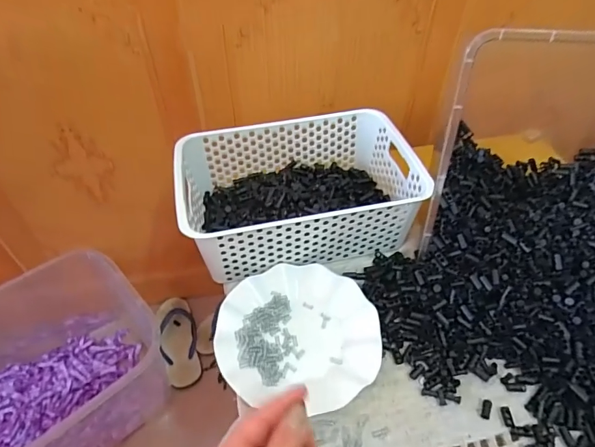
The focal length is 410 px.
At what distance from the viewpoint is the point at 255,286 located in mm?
515

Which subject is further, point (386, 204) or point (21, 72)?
point (21, 72)

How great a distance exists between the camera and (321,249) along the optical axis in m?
0.524

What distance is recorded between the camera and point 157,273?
0.999 metres

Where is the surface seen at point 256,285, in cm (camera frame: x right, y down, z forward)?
(-5.3, 7.9, 51.6)

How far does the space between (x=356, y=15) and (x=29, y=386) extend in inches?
38.32

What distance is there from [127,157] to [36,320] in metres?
0.545

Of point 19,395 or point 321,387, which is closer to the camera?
point 321,387

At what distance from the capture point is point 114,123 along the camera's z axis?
2.253 ft

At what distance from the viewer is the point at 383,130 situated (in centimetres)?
60.3

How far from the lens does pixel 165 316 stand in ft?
3.341

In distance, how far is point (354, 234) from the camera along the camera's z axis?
517 millimetres

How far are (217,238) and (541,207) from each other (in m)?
0.407

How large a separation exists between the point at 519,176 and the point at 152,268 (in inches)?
31.44

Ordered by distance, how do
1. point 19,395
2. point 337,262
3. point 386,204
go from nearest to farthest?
point 386,204 < point 337,262 < point 19,395

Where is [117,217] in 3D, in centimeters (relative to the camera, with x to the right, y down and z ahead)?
(-37.7, -1.2, 85.0)

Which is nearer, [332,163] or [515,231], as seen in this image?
[515,231]

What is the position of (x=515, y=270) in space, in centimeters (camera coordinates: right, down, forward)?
(25.7, 5.5, 47.7)

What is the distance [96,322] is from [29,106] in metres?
0.582

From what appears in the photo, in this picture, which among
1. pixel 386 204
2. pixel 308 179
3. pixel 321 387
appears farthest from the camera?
pixel 308 179

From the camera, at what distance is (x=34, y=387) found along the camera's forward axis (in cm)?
86.4

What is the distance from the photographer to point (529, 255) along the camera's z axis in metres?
0.478

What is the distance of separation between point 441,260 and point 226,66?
442 mm
